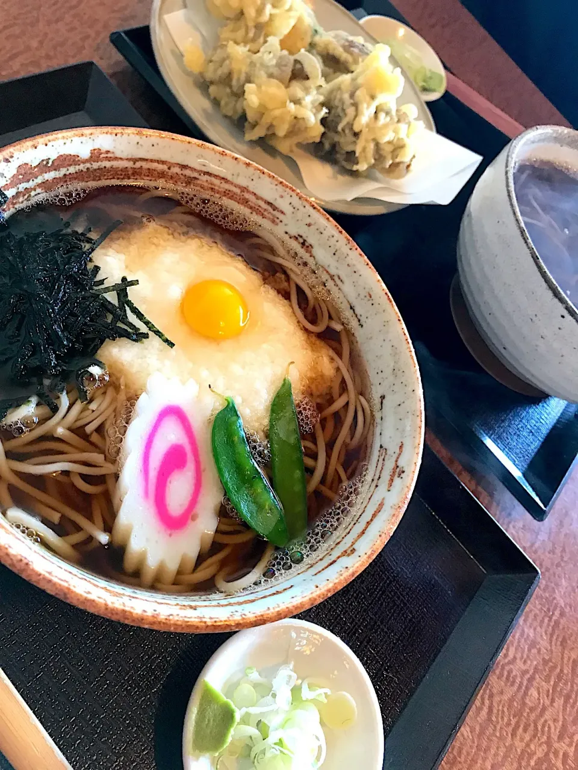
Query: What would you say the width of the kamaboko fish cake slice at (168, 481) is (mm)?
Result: 38 millimetres.
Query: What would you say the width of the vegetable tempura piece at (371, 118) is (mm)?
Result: 54 millimetres.
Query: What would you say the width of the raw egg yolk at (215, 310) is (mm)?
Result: 28 millimetres.
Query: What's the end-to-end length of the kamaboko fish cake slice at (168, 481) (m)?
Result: 0.076 metres.
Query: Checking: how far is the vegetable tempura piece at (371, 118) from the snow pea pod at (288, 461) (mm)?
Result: 177 millimetres.
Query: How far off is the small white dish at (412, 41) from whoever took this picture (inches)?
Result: 19.6 inches.
